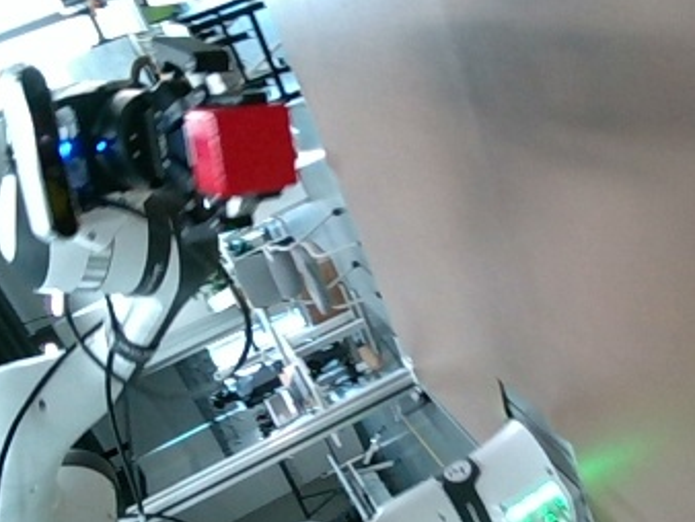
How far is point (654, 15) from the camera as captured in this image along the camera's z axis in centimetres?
45.6

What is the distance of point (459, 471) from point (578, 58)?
0.615 m

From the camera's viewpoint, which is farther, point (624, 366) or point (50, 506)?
point (50, 506)

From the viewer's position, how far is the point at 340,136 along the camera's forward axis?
4.424 feet

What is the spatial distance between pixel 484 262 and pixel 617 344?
0.273 meters

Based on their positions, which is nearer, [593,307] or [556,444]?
[593,307]

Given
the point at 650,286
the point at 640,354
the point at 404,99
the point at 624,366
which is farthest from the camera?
the point at 404,99

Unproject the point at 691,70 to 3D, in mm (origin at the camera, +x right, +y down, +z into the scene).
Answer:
(197, -110, 443)

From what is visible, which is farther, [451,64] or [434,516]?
[434,516]

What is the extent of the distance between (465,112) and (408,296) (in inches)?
24.73

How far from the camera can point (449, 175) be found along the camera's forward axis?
0.918m

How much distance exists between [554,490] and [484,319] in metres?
0.237

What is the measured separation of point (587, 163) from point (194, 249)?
304 mm

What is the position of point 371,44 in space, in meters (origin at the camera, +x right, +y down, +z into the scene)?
(0.031, -0.261, 0.981)

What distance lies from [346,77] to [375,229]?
33.0 cm

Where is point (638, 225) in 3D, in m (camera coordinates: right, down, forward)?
(0.214, -0.027, 0.568)

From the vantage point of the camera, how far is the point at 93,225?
0.581m

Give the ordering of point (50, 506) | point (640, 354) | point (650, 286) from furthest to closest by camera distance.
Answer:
point (50, 506), point (640, 354), point (650, 286)

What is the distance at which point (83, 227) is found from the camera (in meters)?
0.579

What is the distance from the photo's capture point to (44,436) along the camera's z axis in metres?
0.727

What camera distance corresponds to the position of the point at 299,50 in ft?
4.436

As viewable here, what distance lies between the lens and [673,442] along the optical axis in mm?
660

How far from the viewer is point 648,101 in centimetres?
49.3
